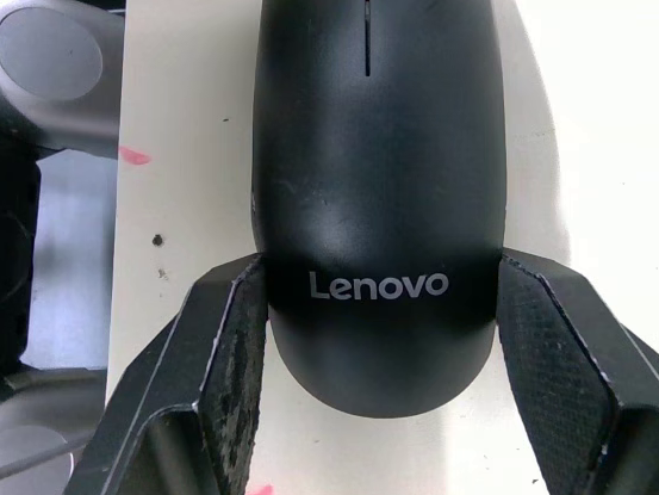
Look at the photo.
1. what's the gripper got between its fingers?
a black lenovo mouse
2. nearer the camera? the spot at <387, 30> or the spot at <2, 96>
The spot at <387, 30>
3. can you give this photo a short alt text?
black lenovo mouse between gripper jaws
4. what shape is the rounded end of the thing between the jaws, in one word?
curved
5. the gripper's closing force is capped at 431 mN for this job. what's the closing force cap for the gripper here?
the closing force is capped at 431 mN.
